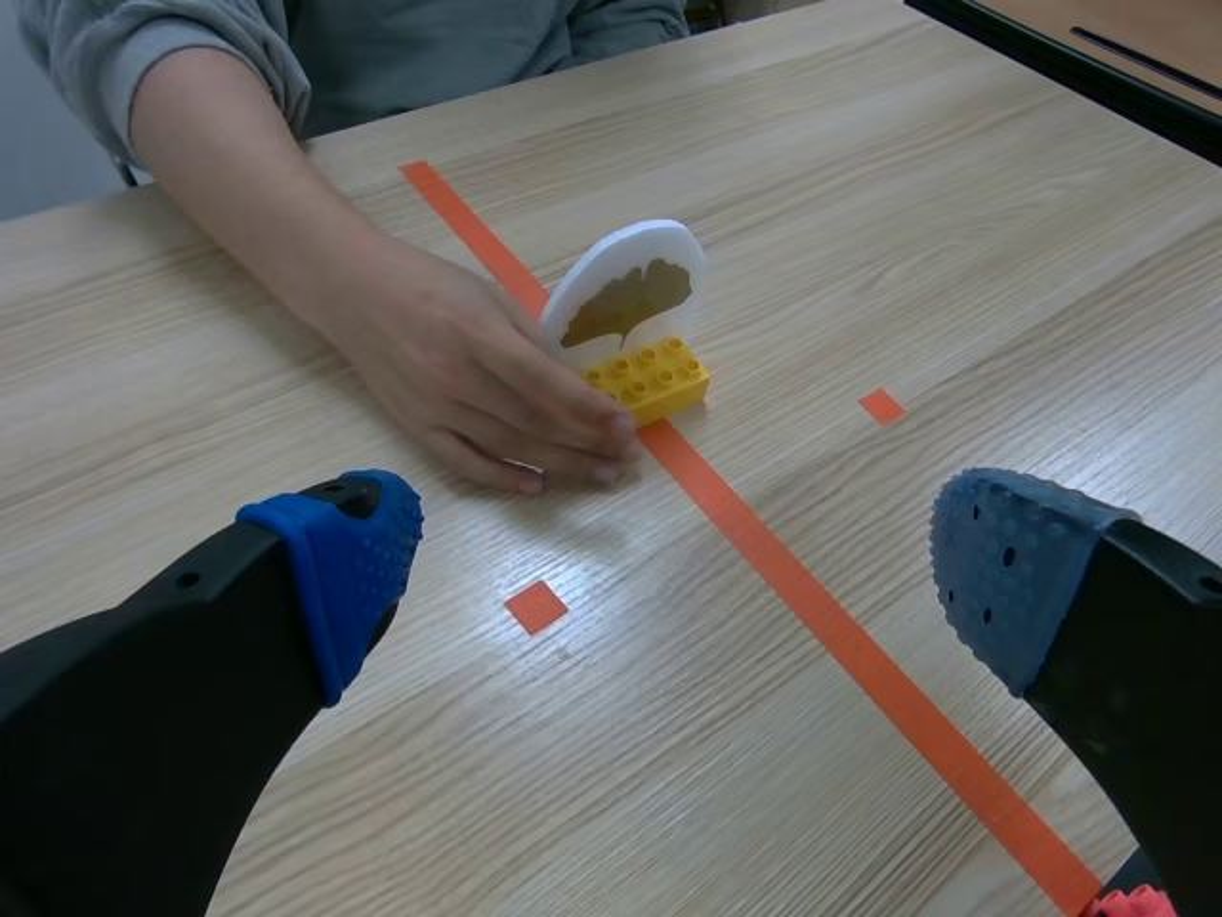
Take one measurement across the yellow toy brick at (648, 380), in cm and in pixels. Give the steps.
Real span ≈ 3.5 cm
Endpoints: (638, 353), (663, 417)
Span in pixels = √((663 − 638)² + (417 − 353)²) = 69 px
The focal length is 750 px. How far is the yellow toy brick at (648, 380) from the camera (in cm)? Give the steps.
Distance from the camera = focal length × real span ÷ span in pixels = 750 × 3.5 ÷ 69 = 38.0 cm
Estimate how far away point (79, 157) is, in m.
0.947
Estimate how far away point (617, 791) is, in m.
0.280
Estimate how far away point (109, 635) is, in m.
0.065
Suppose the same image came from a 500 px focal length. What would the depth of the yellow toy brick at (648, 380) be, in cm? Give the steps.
Distance from the camera = focal length × real span ÷ span in pixels = 500 × 3.5 ÷ 69 = 25.4 cm
